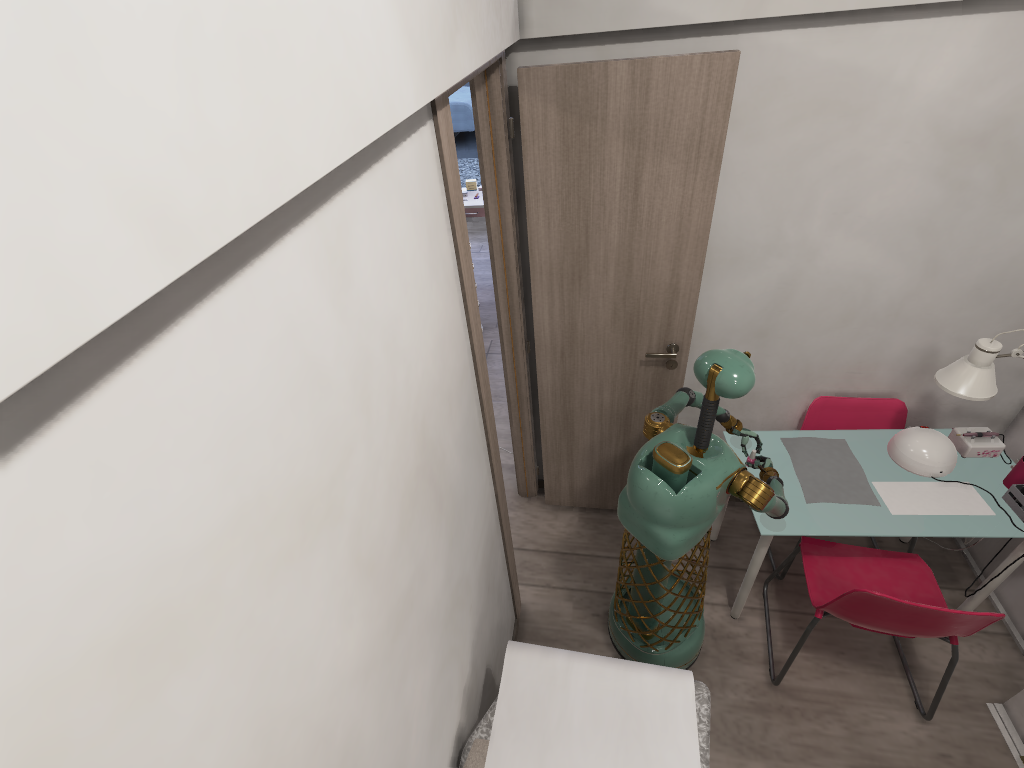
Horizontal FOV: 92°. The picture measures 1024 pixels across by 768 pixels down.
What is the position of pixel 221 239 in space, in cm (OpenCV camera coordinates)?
(-20.7, -10.3, 35.3)

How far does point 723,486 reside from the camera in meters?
1.441

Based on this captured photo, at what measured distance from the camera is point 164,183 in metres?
0.306

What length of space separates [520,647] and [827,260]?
1.719 metres

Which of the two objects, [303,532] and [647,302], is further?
[647,302]

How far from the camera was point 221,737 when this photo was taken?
46.5 cm

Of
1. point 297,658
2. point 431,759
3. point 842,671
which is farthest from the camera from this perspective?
point 842,671

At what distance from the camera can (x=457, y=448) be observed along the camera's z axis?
122.3 cm

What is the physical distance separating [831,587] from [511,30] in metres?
2.160

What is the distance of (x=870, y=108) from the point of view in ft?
4.987

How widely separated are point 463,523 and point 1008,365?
226.1 cm

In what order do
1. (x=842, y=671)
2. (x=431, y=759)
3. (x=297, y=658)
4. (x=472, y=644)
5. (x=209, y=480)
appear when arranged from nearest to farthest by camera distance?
1. (x=209, y=480)
2. (x=297, y=658)
3. (x=431, y=759)
4. (x=472, y=644)
5. (x=842, y=671)

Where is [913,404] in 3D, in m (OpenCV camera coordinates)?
(1.752, 0.089, 2.161)

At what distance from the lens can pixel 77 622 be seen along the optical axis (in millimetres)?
331

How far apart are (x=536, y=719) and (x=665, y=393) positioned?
4.417ft

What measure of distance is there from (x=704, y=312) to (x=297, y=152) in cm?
188.1

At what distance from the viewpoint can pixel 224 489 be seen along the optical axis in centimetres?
45.9

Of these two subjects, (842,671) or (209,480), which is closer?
(209,480)

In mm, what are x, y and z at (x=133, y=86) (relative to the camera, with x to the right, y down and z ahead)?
(-217, -170, 284)

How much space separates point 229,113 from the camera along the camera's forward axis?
35.6cm

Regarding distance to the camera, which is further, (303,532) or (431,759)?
(431,759)

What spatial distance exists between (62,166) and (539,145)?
5.079 ft

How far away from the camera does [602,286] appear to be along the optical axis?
1891 millimetres
